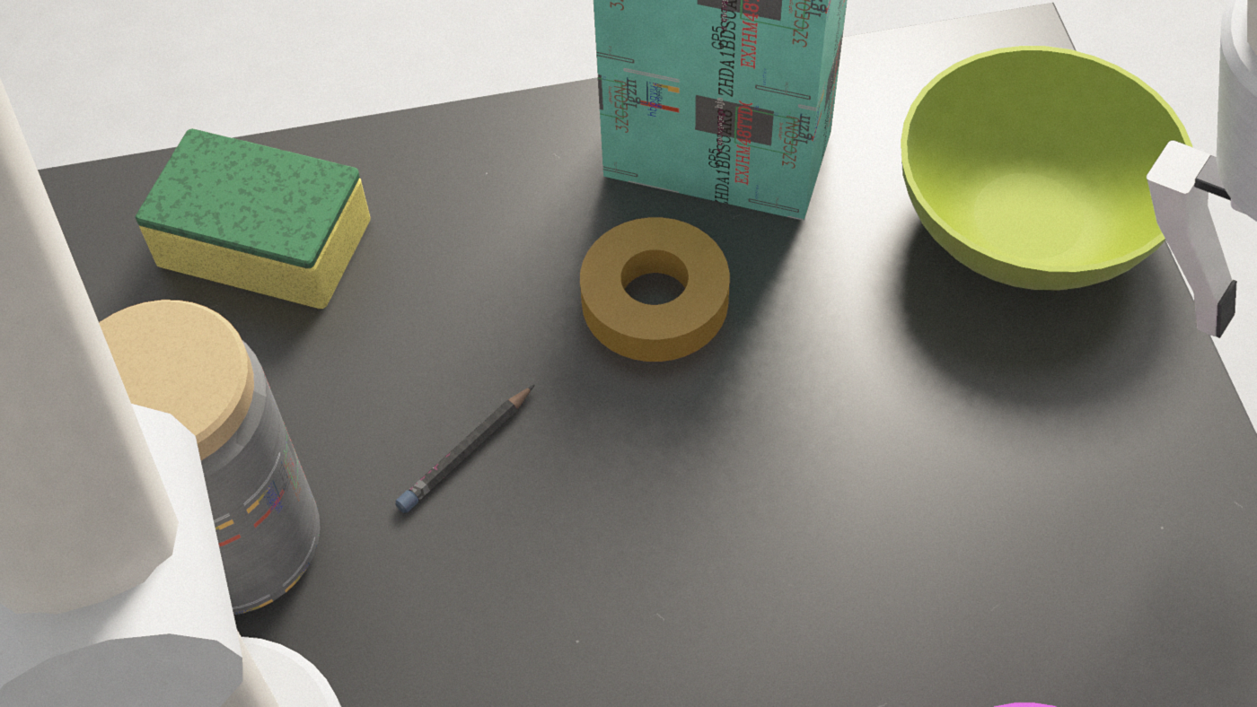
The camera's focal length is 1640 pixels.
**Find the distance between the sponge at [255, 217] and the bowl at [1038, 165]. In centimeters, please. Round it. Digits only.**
38

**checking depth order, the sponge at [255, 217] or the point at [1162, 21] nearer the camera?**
sponge at [255, 217]

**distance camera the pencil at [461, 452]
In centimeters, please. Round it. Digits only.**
74

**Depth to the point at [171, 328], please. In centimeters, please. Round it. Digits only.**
62

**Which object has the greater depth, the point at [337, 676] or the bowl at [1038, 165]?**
bowl at [1038, 165]

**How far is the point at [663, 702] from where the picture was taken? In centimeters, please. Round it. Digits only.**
68

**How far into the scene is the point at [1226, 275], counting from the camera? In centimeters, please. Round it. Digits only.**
65

